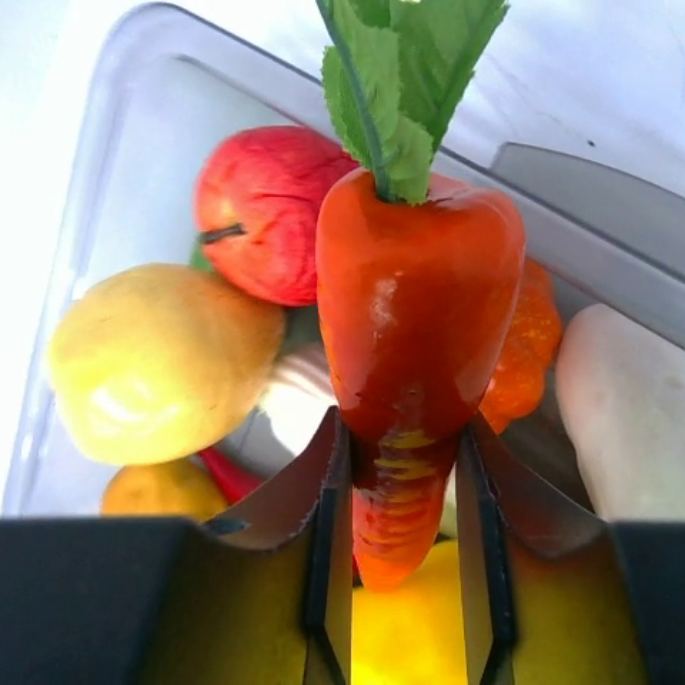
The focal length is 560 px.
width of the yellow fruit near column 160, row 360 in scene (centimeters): 7.3
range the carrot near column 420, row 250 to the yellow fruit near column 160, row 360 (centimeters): 13.0
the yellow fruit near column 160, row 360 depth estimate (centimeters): 18.8
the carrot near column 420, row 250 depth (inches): 3.7
